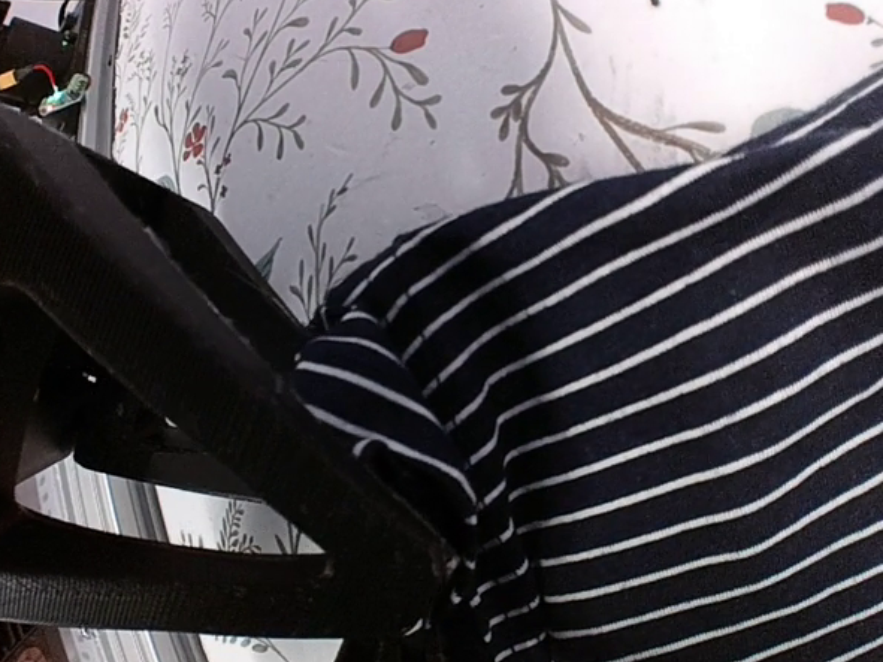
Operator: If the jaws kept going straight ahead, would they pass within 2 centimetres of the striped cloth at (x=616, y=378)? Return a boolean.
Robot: False
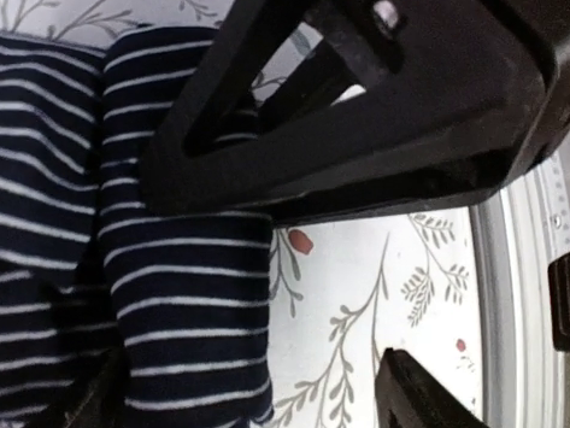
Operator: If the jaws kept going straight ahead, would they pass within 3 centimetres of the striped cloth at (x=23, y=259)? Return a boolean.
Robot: False
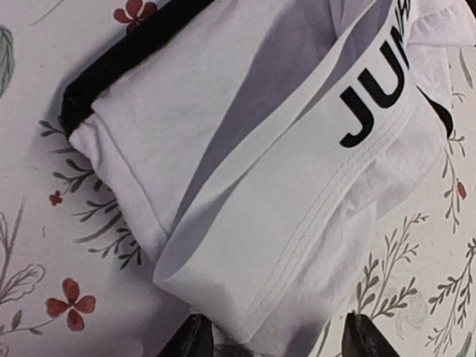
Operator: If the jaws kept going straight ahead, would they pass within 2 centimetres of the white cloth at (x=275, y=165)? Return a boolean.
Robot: False
